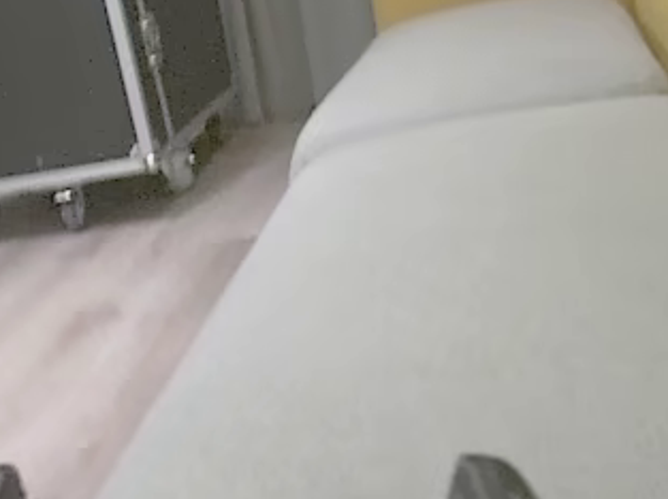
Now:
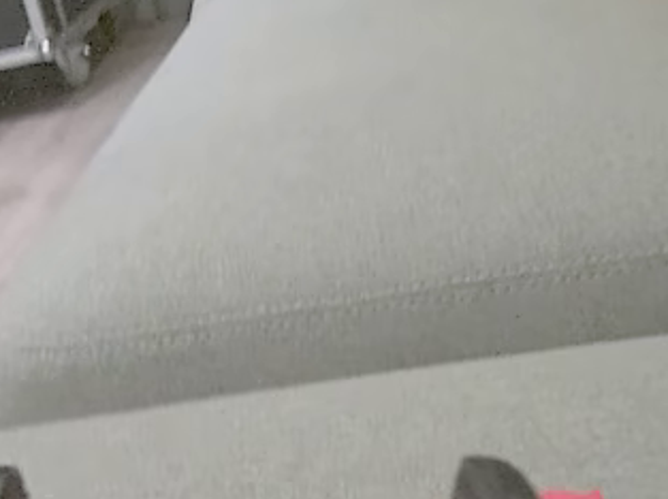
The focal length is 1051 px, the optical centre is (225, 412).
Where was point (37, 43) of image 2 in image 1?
[142, 156]
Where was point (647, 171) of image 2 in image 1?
out of view
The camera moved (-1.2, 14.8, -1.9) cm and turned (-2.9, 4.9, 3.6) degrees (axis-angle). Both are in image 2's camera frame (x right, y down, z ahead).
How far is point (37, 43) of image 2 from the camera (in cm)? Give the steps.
Same point in image 1: (142, 156)
Lens distortion: small
With the camera's turn undone = (142, 156) rotated by (2.9, -4.9, -3.6) degrees = (31, 104)
Disparity in y = 104 - 43 = 61 px
Pixels from centre = 104 - 412 = -308 px
Depth = (focal length × move down - pixels from centre × move ahead) / disparity = (1051 × 14.8 - (-308) × (-1.9)) / 61 = (15554.8 - 585.2) / 61 = 14969.6 / 61 = 245.4 cm
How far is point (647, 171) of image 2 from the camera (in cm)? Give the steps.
Same point in image 1: out of view, so can't triangulate
Depth ≈ 53.3 cm
